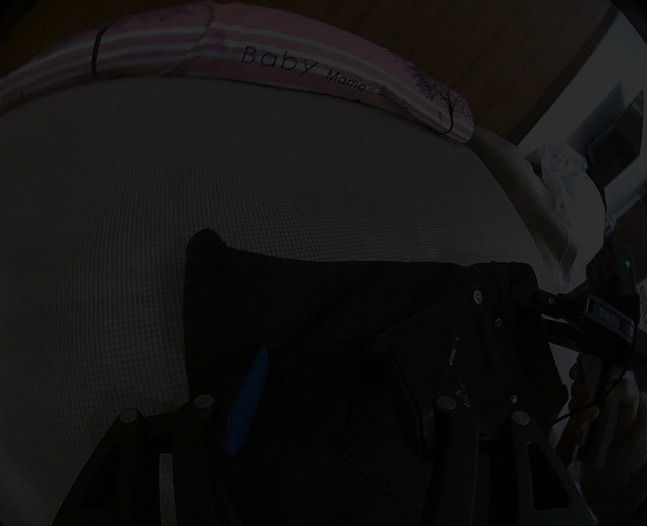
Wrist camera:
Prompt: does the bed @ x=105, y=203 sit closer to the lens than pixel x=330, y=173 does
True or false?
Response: true

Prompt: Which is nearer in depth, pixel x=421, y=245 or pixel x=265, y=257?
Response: It's pixel x=265, y=257.

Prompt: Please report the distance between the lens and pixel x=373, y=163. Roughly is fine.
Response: Its depth is about 276 mm.

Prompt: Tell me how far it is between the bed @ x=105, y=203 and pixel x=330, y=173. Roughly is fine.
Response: Just about 185 mm.

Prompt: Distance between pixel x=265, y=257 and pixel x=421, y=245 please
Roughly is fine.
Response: Somewhere around 153 mm.

